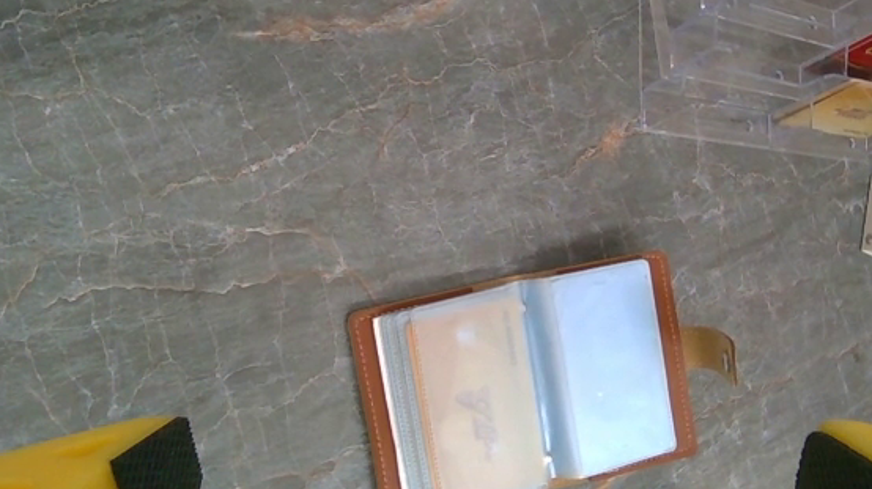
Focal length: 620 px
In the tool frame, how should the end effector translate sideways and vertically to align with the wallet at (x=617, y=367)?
right by 57 mm, then down by 121 mm
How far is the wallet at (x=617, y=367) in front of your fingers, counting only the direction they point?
about 167 mm
